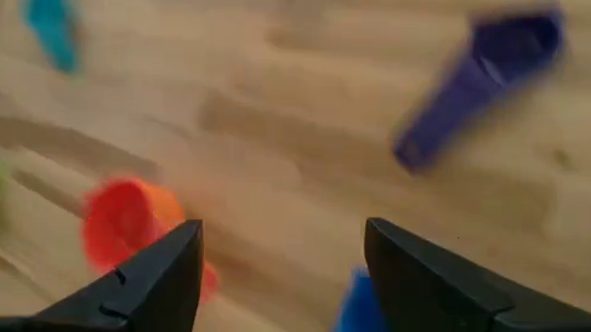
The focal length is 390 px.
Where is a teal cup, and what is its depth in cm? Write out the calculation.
Location: (51, 21)
Endpoints: (35, 37), (75, 13)
Size in pixels = sqrt((75 - 35)**2 + (37 - 13)**2) = 47 px
Real size ~ 6.0 cm
Distance from the camera = focal length * real size / size in pixels = 390 * 6.0 / 47 = 49.8 cm
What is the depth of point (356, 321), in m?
0.24
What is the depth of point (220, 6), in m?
0.40
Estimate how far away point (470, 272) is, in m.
0.07
